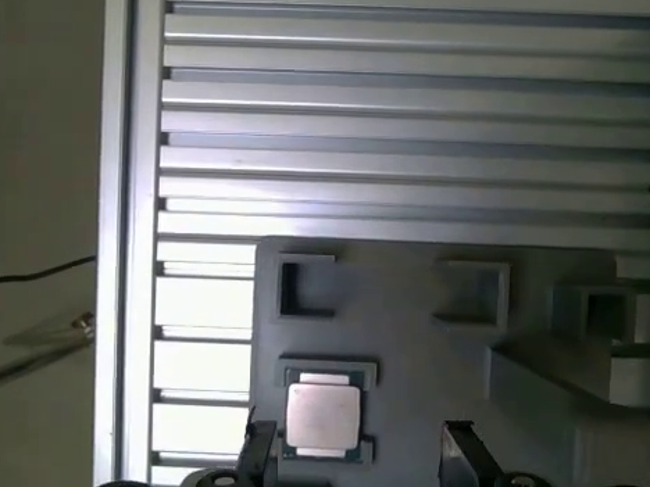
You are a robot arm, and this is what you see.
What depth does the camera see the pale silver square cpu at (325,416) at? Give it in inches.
The pale silver square cpu at (325,416) sits about 12.3 in away.
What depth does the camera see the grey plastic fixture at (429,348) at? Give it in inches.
The grey plastic fixture at (429,348) sits about 12.9 in away.
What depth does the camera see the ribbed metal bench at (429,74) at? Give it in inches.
The ribbed metal bench at (429,74) sits about 13.3 in away.
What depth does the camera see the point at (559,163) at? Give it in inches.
The point at (559,163) sits about 13.2 in away.
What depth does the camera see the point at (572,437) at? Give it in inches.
The point at (572,437) sits about 7.8 in away.
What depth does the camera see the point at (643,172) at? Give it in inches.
The point at (643,172) sits about 13.2 in away.
